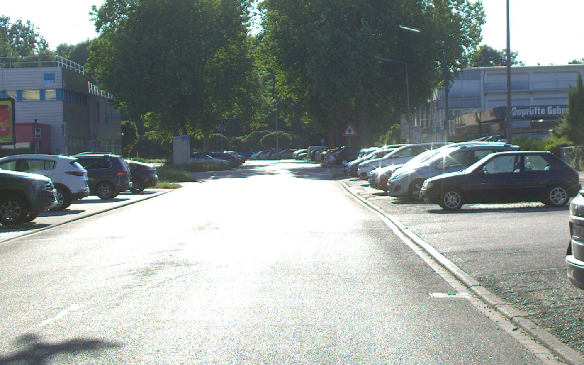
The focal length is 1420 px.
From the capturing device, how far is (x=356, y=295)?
1636 centimetres

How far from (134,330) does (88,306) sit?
2.89m

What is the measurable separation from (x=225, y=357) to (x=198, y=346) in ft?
2.38

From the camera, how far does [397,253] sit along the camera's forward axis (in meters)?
22.5

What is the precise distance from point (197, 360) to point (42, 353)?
136cm

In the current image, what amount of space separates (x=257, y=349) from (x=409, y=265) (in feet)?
29.3

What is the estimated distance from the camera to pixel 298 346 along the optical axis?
11599 millimetres

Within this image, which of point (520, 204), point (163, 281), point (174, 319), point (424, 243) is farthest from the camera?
point (520, 204)

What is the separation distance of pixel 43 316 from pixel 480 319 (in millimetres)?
4329

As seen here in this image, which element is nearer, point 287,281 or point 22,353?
point 22,353

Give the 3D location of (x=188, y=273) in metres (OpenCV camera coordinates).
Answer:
(-1.37, 1.20, 18.90)

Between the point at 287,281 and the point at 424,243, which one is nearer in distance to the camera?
the point at 287,281

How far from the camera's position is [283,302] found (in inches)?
610

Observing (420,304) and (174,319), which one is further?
(420,304)

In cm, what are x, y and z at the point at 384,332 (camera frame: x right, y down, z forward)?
(82, 133, 1268)

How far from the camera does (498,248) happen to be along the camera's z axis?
2208 centimetres

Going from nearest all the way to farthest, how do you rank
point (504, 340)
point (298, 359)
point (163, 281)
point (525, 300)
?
point (298, 359) < point (504, 340) < point (525, 300) < point (163, 281)

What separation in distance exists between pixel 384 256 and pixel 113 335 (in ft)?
33.7

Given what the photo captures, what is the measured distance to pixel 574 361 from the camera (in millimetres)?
10626

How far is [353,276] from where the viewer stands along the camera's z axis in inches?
734

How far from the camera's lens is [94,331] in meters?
12.6

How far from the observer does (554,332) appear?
492 inches

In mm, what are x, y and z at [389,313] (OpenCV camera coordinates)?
(982, 1313, 14318)
